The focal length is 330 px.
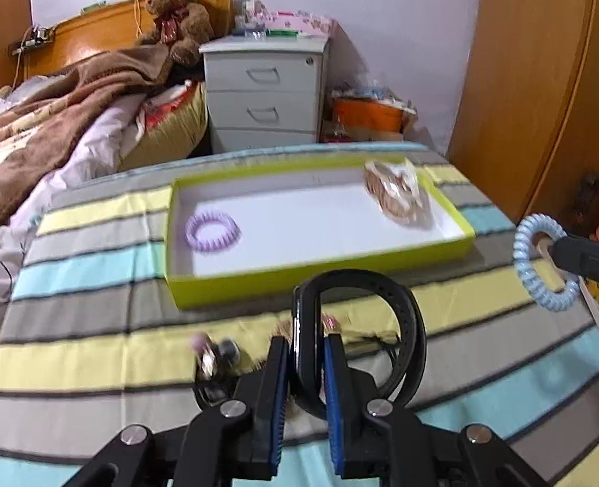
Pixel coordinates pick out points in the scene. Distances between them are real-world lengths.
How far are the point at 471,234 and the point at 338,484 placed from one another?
9.63 inches

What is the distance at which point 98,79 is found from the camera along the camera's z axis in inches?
32.33

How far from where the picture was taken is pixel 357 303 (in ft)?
0.843

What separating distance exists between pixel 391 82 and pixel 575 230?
3.306ft

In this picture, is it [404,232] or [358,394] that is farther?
[404,232]

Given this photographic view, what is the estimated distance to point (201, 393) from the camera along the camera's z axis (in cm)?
19.0

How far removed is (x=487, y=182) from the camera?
0.977 m

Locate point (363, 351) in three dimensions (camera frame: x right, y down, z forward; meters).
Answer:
(0.047, 0.078, 0.225)

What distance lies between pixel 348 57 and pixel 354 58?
0.086 feet

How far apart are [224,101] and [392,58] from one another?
780mm

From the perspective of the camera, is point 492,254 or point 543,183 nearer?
point 492,254

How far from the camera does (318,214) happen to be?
0.340 metres

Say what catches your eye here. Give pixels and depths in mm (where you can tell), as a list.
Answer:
- green tray (460,228): 301 mm
- black band (362,342)
- purple coil ring (212,229)
- striped cloth (97,363): 201 mm

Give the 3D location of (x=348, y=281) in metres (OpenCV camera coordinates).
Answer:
(0.021, 0.016, 0.136)

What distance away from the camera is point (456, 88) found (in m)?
1.267

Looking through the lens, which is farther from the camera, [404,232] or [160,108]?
[160,108]

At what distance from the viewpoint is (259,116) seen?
1049 mm

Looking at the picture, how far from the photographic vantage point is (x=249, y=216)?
0.332 metres
